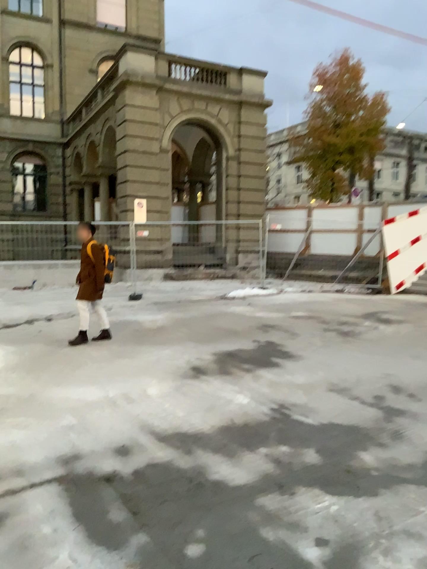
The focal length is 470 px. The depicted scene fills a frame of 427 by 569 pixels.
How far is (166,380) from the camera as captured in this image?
4.97 m

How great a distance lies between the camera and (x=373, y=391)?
14.6 feet

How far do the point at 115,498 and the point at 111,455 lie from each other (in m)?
0.56

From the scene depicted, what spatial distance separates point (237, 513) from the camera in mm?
2531

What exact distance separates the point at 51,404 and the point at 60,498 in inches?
65.0

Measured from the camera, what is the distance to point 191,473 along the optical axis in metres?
2.97

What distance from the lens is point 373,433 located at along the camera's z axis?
140 inches

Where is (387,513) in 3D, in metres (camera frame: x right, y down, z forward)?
(0.93, 1.25, 2.51)

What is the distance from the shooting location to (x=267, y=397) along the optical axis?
4398 mm

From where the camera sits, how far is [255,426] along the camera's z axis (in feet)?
12.2

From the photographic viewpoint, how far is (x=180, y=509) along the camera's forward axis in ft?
8.46

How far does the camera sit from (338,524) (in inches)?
95.5

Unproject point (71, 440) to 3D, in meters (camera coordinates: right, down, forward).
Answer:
(-1.05, 1.20, 3.51)

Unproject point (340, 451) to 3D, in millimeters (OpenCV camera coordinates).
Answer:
(883, 1197, 3268)
